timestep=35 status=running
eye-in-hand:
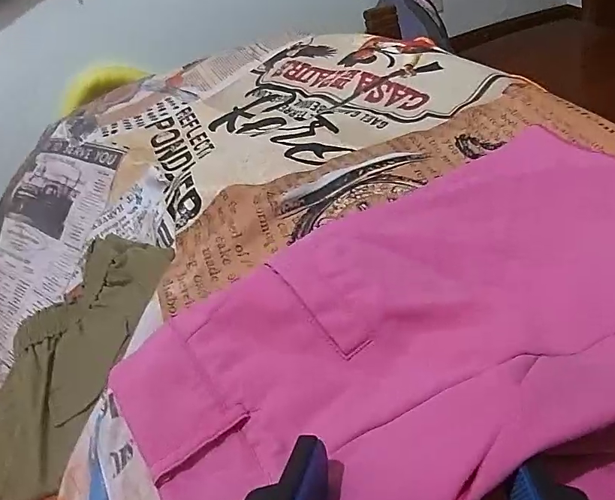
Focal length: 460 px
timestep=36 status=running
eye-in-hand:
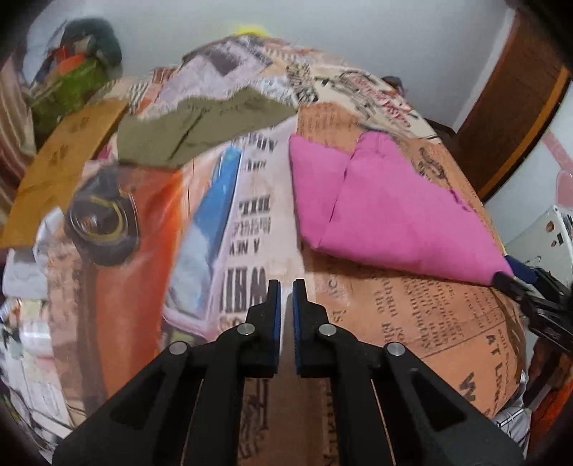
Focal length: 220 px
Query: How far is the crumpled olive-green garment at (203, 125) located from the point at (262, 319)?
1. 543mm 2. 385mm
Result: 2. 385mm
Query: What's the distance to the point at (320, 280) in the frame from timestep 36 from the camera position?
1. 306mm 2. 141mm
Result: 2. 141mm
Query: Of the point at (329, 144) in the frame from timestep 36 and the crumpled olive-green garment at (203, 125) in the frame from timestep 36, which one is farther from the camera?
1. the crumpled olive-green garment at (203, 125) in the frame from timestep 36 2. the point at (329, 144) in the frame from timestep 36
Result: 1. the crumpled olive-green garment at (203, 125) in the frame from timestep 36
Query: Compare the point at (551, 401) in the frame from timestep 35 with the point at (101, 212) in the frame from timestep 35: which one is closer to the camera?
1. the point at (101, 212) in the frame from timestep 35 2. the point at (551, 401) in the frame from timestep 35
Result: 2. the point at (551, 401) in the frame from timestep 35
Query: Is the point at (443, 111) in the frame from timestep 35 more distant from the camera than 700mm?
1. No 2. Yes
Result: 1. No
